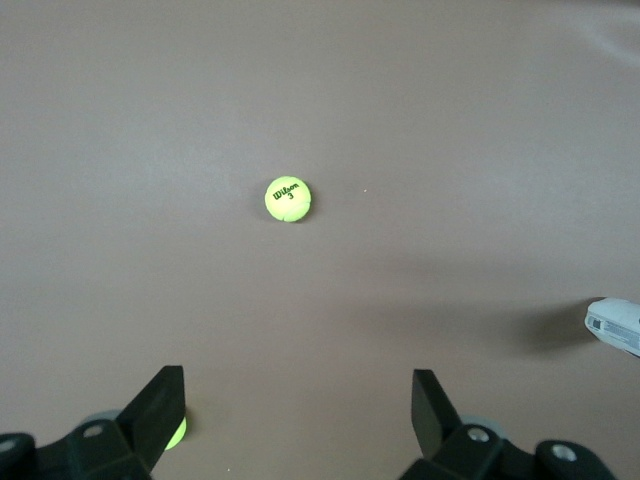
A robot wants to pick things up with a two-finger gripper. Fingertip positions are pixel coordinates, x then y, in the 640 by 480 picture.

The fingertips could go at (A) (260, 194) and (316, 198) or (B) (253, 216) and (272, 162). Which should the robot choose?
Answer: A

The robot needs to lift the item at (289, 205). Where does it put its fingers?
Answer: [[278, 225], [297, 172]]

